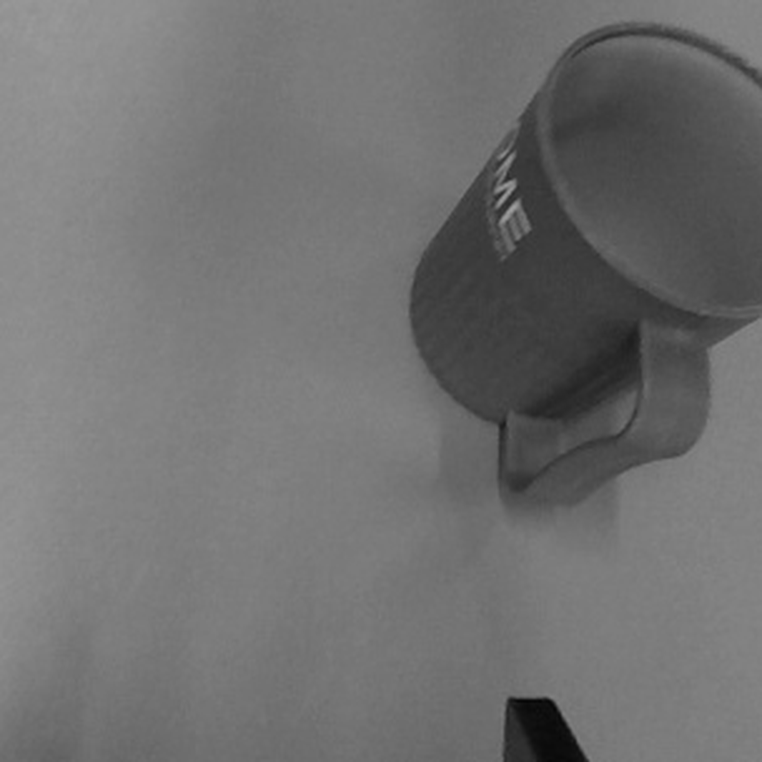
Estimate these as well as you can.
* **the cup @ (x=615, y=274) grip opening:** 7.2 centimeters
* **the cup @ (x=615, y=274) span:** 11.7 centimeters
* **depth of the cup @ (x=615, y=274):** 21.5 centimeters
